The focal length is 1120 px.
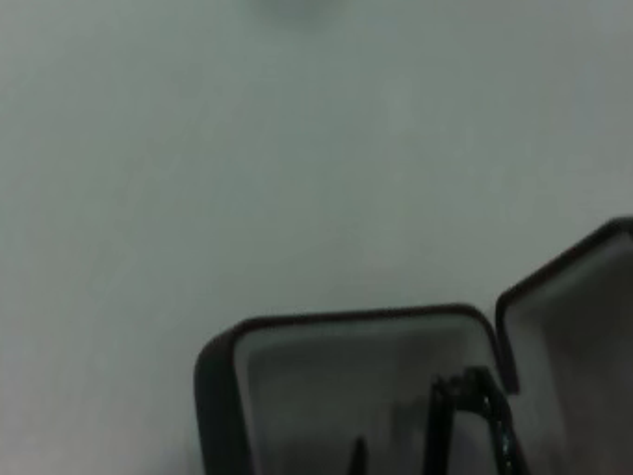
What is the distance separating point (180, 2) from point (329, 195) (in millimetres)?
55

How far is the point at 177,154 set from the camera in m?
0.24

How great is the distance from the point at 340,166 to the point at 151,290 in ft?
0.18

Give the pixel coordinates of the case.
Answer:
(219, 435)

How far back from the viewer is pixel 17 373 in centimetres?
21.4

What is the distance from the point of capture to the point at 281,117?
256 millimetres

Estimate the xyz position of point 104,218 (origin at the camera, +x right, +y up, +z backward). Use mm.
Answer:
(-44, 4, -231)

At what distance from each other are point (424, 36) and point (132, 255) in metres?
0.10

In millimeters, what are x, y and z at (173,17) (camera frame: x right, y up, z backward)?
(-32, 50, -251)

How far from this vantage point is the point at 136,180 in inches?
9.30

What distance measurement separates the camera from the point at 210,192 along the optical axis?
243 millimetres

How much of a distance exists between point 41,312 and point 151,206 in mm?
33

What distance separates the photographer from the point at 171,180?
240mm

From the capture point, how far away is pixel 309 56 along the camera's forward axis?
0.865 ft

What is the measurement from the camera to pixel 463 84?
0.28 metres
